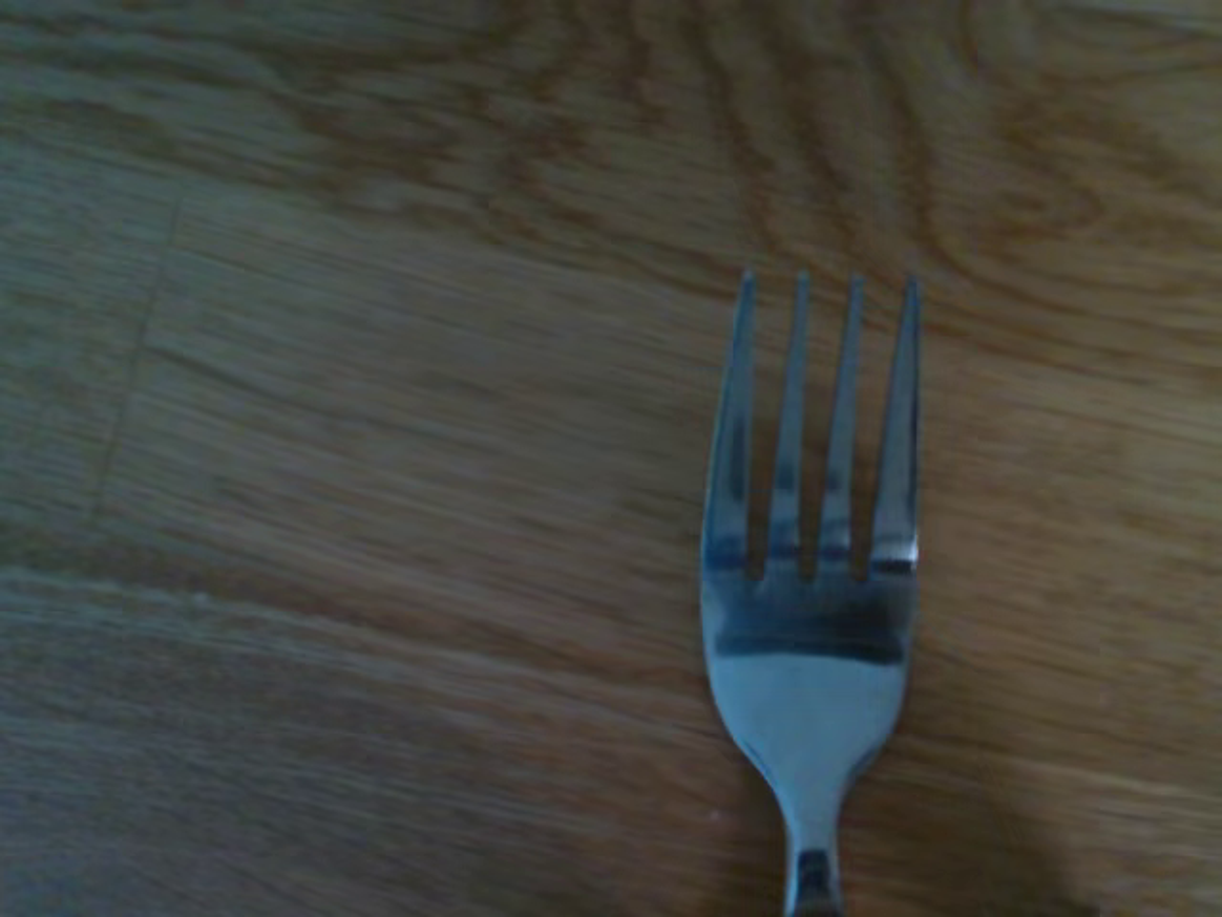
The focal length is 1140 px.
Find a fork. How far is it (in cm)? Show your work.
Location: (804, 654)
Edge pixels: (701, 592), (915, 600)
Span in pixels = √((915 - 701)² + (600 - 592)²) = 214 px
Actual span ≈ 2.8 cm
Distance from the camera = focal length × actual span / span in pixels = 1140 × 2.8 / 214 = 14.9 cm
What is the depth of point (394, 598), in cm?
15.7
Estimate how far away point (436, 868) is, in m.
0.152
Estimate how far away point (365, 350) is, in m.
0.161
